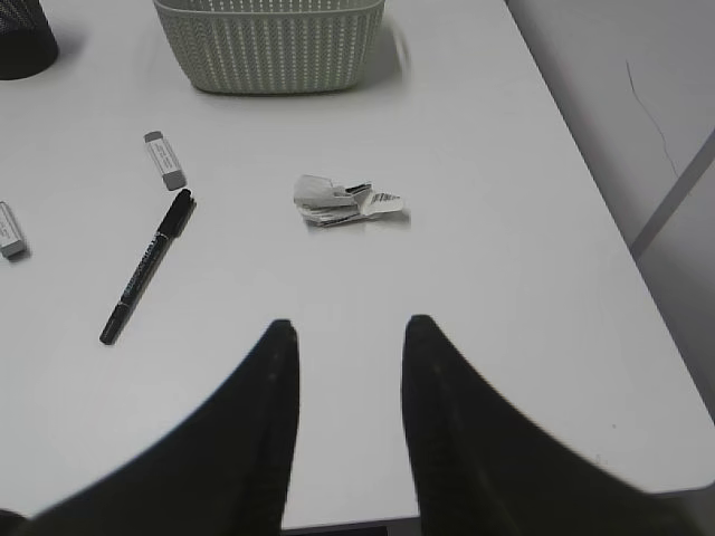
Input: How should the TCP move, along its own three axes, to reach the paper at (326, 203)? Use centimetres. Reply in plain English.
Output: In the end effector's own frame, reaching the paper at (326, 203) takes a move of 1.6 cm left, 6.8 cm down and 29.2 cm forward.
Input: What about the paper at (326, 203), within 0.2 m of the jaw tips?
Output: No
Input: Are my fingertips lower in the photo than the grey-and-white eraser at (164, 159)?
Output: Yes.
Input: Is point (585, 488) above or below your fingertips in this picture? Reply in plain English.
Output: In the picture, point (585, 488) is below the fingertips.
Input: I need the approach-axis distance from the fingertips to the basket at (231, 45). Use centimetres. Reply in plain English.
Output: The approach depth from the fingertips to the basket at (231, 45) is about 38.9 cm.
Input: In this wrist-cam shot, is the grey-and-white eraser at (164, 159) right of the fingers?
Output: No
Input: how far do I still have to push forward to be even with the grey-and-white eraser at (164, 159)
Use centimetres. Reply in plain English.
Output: Along the gripper's pointing direction, the grey-and-white eraser at (164, 159) lies ahead of the fingertips by 33.5 cm.
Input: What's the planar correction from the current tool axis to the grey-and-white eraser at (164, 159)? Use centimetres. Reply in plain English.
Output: The in-plane displacement from the gripper axis to the grey-and-white eraser at (164, 159) amounts to 14.5 cm left and 4.5 cm down.
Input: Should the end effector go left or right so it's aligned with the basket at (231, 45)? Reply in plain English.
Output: Measured against the claw, the basket at (231, 45) lies left.
